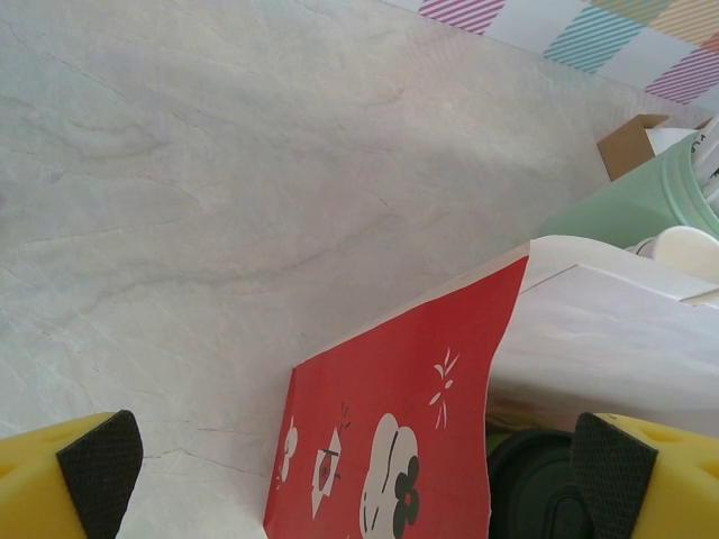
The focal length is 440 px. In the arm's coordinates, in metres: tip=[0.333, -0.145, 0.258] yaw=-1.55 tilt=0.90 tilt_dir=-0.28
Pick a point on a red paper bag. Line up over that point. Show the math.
Red paper bag: pixel (380, 459)
Spot straight below the gripper: (231, 447)
Gap right in the picture ≈ 0.027 m
Gap up in the picture ≈ -0.005 m
Picture right, in the arm's axes = (cos(yaw), sin(yaw)) = (cos(-1.55), sin(-1.55)) = (0.021, -1.000)
Picture up, in the arm's axes = (-sin(yaw), cos(yaw)) = (1.000, 0.021)
Move = gap right × picture right + gap up × picture up = 0.027 × (0.021, -1.000) + (-0.005) × (1.000, 0.021) = (-0.004, -0.027) m
New position = tip + move = (0.333, -0.145) + (-0.004, -0.027) = (0.329, -0.172) m
Distance to move = √((-0.004)² + (-0.027)²) = 0.027 m
Lined up to begin with (within 0.02 m)? 0.027 ≥ 0.02, so no
